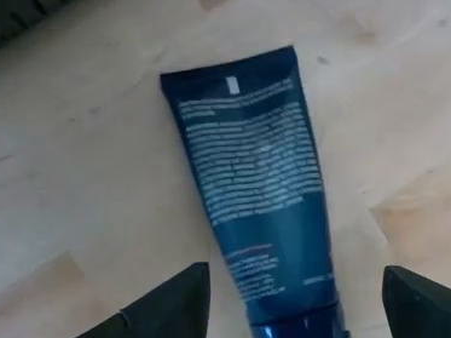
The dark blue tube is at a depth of 11 centimetres.
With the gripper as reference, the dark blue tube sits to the left.
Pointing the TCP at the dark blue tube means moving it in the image up.
